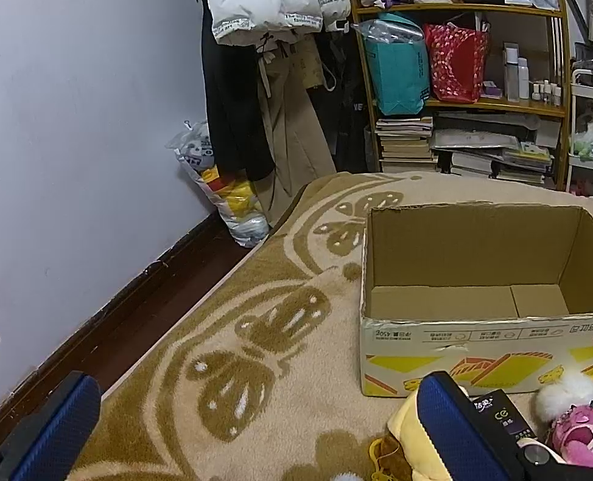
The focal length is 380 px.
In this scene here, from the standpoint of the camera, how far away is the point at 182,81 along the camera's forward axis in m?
1.204

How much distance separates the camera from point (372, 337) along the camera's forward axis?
0.258 metres

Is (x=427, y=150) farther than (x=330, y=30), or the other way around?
(x=427, y=150)

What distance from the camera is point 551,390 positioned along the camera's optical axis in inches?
9.77

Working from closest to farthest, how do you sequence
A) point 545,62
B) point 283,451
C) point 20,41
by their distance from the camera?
point 283,451
point 20,41
point 545,62

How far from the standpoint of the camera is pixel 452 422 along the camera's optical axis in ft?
0.268

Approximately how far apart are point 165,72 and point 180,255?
659mm

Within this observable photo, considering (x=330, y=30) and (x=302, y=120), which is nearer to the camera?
(x=330, y=30)

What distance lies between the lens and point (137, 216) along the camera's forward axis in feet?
3.777

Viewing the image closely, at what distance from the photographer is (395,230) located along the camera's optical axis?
0.366 meters

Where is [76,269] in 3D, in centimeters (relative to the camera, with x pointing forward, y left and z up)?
(98.1, 65.3, -8.0)

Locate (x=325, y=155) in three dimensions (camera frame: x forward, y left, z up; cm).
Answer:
(124.3, -10.0, 28.4)

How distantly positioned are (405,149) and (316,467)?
1.117 m

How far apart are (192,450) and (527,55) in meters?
1.459

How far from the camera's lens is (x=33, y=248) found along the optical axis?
85.3 centimetres

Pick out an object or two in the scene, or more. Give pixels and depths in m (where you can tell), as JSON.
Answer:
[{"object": "pink bear", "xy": [581, 432]}, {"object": "empty open cardboard box", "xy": [497, 295], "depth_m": 0.376}, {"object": "yellow plush", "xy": [415, 452]}, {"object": "black carton", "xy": [499, 414]}]

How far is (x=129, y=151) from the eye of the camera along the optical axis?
3.557 feet

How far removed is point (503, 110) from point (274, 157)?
0.797 m
